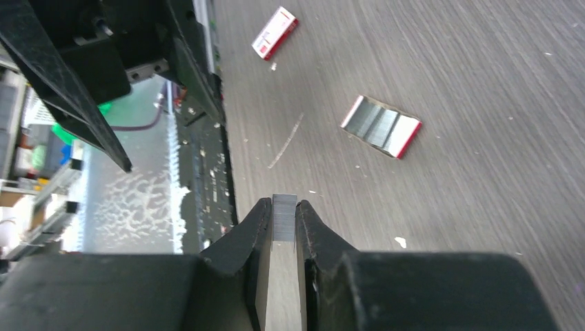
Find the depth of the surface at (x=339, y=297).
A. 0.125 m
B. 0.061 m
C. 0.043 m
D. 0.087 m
C. 0.043 m
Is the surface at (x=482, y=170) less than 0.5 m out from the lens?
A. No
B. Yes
B. Yes
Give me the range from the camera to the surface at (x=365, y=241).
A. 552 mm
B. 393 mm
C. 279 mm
C. 279 mm
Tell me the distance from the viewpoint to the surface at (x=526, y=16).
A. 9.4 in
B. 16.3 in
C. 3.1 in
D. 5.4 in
A. 9.4 in
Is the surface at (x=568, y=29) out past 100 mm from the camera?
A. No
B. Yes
B. Yes
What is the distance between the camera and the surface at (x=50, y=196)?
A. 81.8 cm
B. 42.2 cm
A. 81.8 cm
